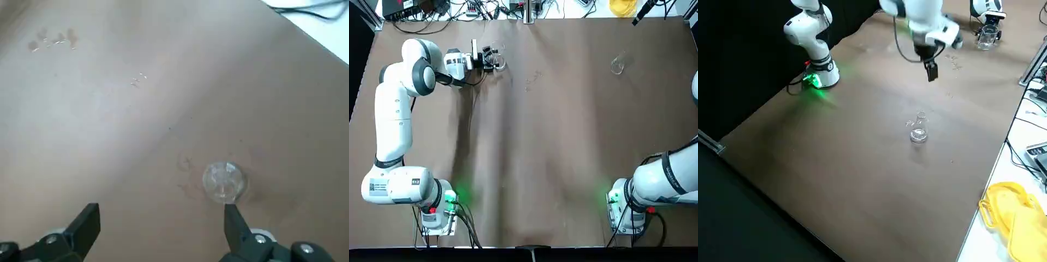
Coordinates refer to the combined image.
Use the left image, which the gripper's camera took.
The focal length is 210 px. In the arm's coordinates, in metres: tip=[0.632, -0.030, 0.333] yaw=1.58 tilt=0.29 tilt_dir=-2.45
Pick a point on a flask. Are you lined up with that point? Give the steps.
Flask: at (225, 182)
Spot straight below the gripper: (199, 170)
Gap right in the image ~ 0.056 m
Gap up in the image ~ -0.026 m
Image right, in the arm's axes = (cos(yaw), sin(yaw)) = (cos(1.58), sin(1.58)) = (-0.009, 1.000)
Image up, in the arm's axes = (-sin(yaw), cos(yaw)) = (-1.000, -0.009)
Move = gap right * image right + gap up * image up = 0.056 * (-0.009, 1.000) + (-0.026) * (-1.000, -0.009) = (0.025, 0.056) m
New position = tip + move = (0.632, -0.030) + (0.025, 0.056) = (0.657, 0.026) m
Distance to move = sqrt(0.025**2 + 0.056**2) = 0.061 m
Lined up (within 0.02 m)? 0.061 >= 0.02, so no
